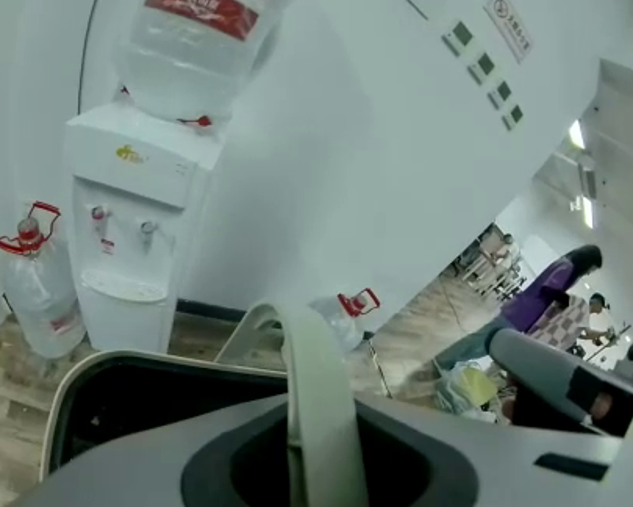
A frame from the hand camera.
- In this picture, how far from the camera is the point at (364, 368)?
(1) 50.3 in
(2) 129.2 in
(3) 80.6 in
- (1)
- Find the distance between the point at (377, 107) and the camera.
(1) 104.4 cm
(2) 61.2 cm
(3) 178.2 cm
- (2)
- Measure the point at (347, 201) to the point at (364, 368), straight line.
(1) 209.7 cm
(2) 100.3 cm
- (2)
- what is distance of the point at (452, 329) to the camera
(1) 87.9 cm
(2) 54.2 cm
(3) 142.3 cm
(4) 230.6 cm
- (4)
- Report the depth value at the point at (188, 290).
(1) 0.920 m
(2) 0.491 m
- (1)
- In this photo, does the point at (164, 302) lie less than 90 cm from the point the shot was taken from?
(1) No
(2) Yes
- (2)
